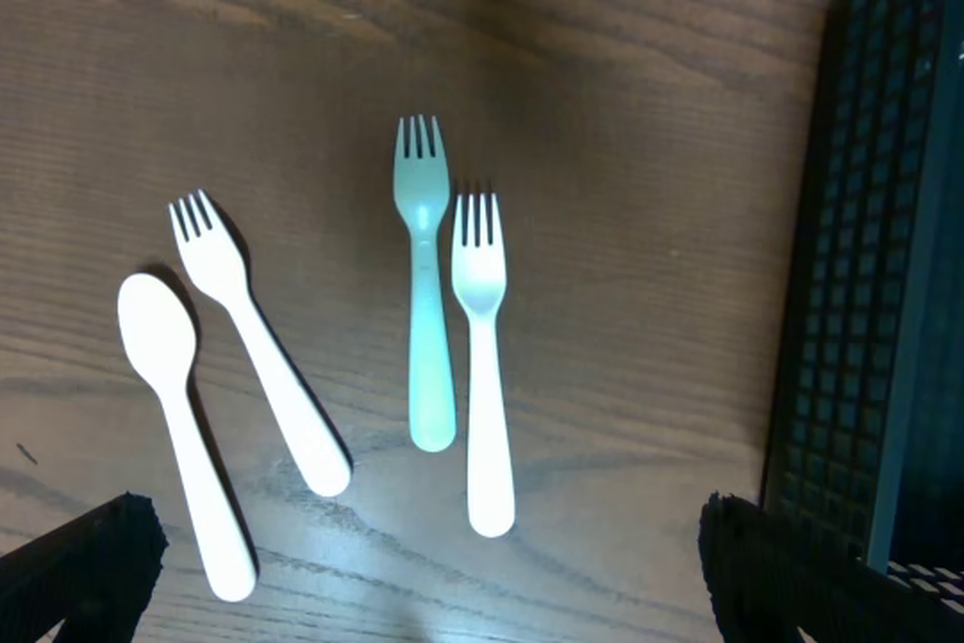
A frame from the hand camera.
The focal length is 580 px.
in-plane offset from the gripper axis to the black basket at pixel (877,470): Right by 16.3 centimetres / down by 6.6 centimetres.
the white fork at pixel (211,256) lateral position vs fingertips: Left by 10.0 centimetres.
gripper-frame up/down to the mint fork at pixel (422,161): Up by 2.0 centimetres.
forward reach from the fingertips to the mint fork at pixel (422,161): 20.6 centimetres.
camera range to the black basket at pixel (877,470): 20.6 centimetres.
